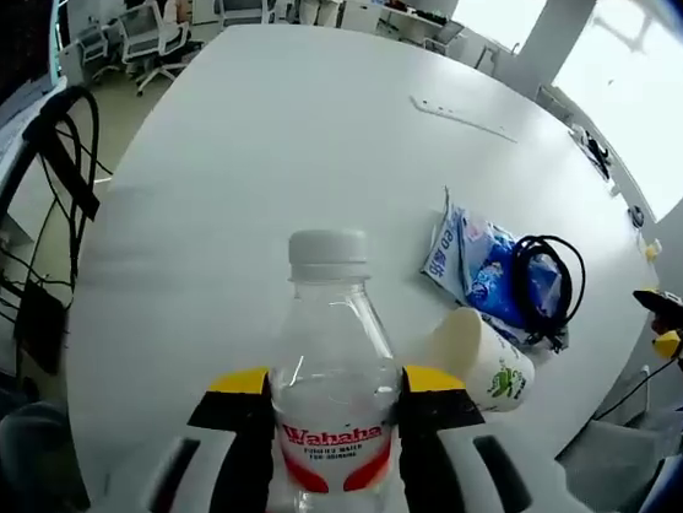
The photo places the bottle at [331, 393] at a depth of 7.8 cm.
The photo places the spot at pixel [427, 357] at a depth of 19.1 cm.
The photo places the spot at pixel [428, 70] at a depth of 55.5 cm.
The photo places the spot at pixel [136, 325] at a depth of 15.4 cm.
